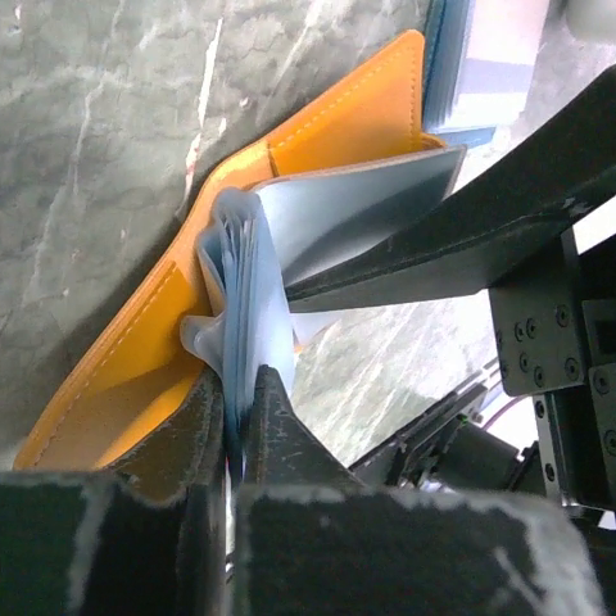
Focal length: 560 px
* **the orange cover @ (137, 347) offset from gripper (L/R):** Left by 3cm
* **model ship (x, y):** Not in frame
